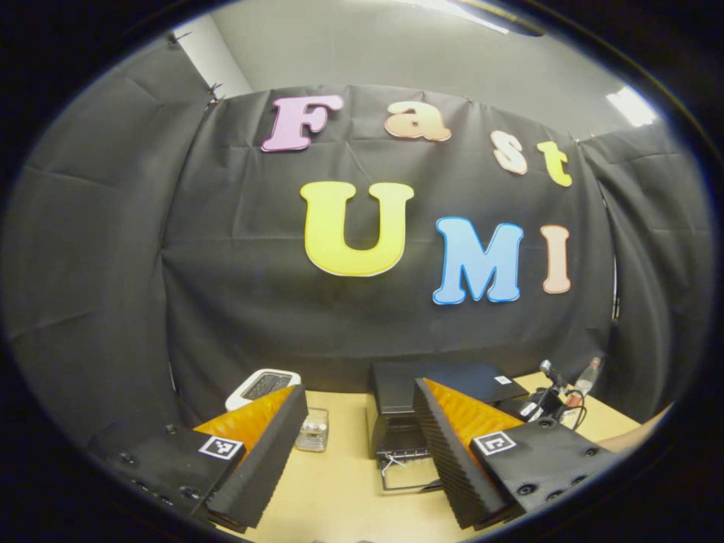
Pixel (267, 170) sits 71 centimeters from the camera.
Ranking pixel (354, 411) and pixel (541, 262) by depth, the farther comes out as pixel (541, 262).
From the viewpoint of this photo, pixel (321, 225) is 72 centimeters away.
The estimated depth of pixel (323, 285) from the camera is 72 centimeters.
